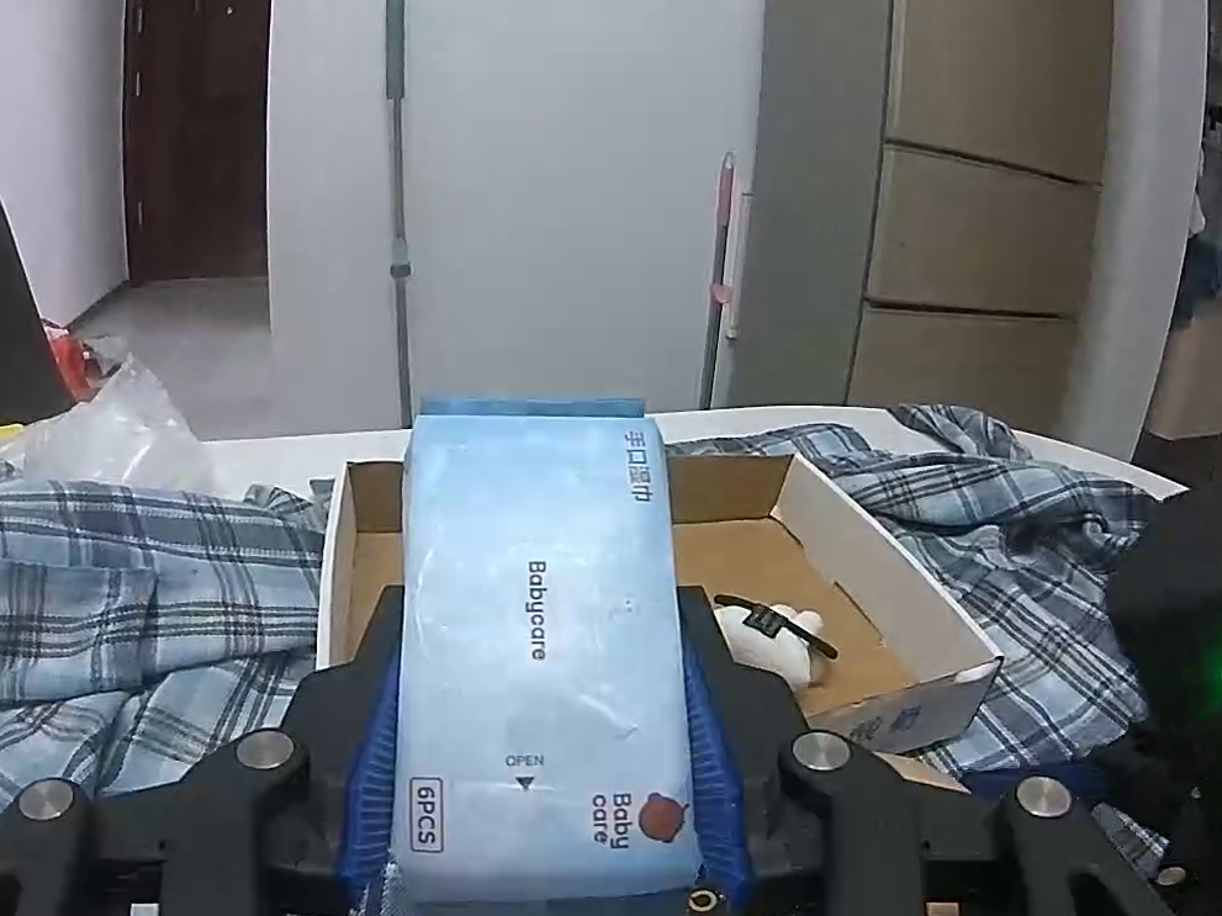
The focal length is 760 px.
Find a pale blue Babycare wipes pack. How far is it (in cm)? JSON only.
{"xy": [543, 739], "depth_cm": 9.1}
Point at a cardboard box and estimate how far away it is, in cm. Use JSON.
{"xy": [762, 527], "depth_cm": 40.0}
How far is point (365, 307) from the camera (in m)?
1.427
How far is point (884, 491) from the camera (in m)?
0.419
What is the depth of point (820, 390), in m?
1.248
